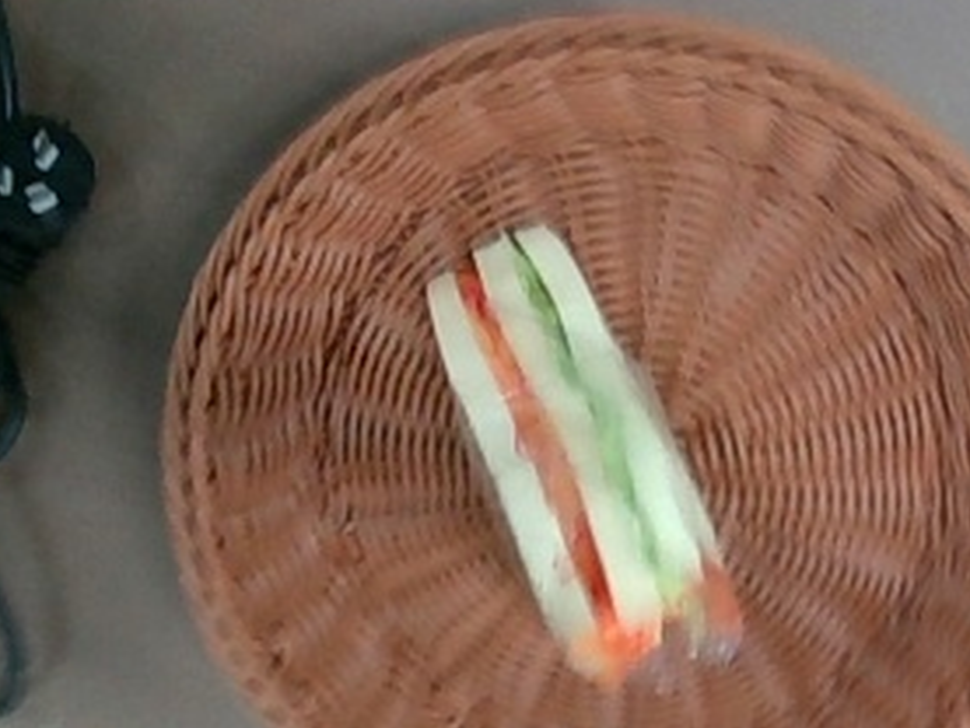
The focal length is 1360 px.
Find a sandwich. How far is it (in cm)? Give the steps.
Position in the image: (576, 456)
Edges: (493, 242), (658, 647)
Apparent size = sqrt((658 - 493)**2 + (647 - 242)**2) = 437 px
Real size ~ 13.9 cm
Depth = focal length * real size / apparent size = 1360 * 13.9 / 437 = 43.3 cm
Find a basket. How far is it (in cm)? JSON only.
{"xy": [912, 313], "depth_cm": 44.3}
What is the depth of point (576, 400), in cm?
41.1
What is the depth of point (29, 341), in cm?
47.9
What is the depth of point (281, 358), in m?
0.446
